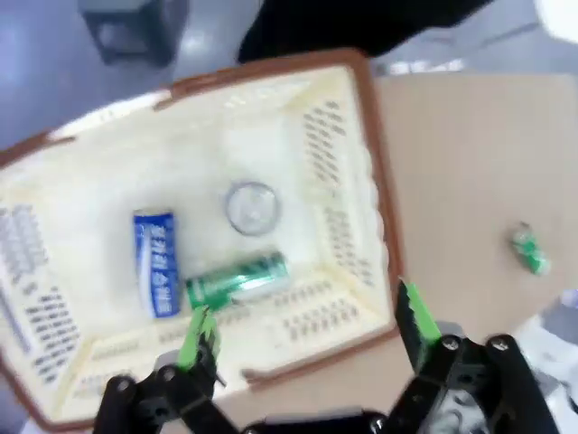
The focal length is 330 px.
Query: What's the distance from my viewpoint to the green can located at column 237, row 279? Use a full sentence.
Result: Relative to the camera, the green can located at column 237, row 279 sits at a depth of 395mm.
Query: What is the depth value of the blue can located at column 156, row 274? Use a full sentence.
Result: From the lens, the blue can located at column 156, row 274 is about 367mm away.
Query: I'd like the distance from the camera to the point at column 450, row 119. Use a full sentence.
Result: Looking through the camera, the point at column 450, row 119 is about 482mm away.
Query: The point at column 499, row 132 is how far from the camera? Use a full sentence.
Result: From the viewpoint of this photo, the point at column 499, row 132 is 514mm away.
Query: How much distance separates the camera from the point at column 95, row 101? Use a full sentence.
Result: The estimated depth of the point at column 95, row 101 from the camera is 1007mm.
